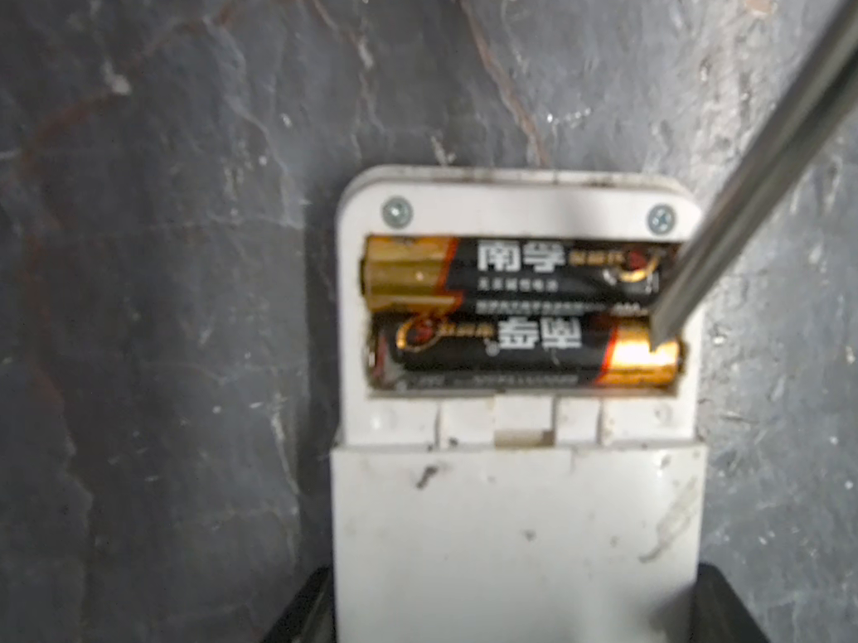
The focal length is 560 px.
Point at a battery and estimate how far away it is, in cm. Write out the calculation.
Pixel: (433, 352)
Edges: (369, 352), (680, 351)
Span in pixels = sqrt((680 - 369)^2 + (352 - 351)^2) = 311 px
True span ≈ 4.4 cm
Depth = focal length * true span / span in pixels = 560 * 4.4 / 311 = 7.9 cm
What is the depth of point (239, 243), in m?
0.09
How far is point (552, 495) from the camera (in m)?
0.08
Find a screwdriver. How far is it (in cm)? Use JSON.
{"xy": [797, 131], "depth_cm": 4.4}
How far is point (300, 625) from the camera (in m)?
0.08
